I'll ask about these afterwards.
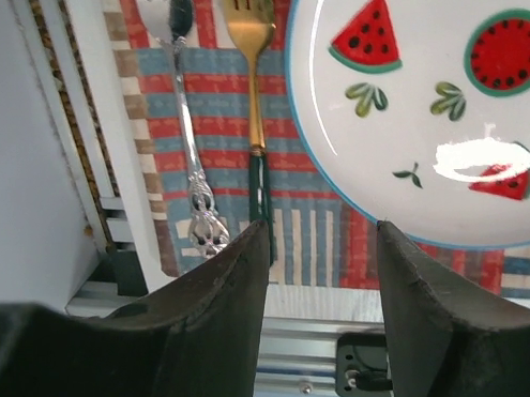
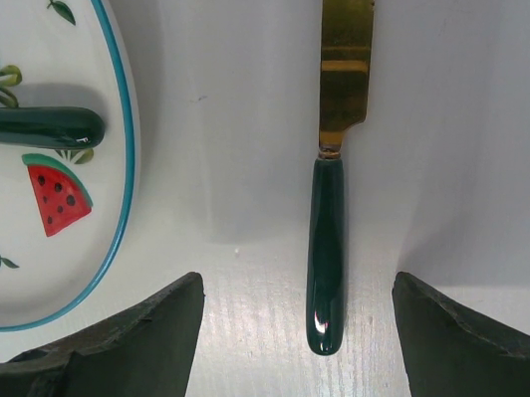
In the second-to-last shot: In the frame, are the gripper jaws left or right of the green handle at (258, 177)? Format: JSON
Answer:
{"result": "right"}
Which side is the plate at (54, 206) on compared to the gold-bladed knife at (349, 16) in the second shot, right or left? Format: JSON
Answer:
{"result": "left"}
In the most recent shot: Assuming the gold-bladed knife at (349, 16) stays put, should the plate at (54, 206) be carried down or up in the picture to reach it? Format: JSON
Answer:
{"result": "up"}
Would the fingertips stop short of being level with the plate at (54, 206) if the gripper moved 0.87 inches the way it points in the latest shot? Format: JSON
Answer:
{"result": true}
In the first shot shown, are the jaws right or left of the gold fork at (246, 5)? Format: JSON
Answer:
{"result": "right"}
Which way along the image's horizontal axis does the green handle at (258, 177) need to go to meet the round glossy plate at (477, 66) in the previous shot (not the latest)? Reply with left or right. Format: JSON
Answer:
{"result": "right"}
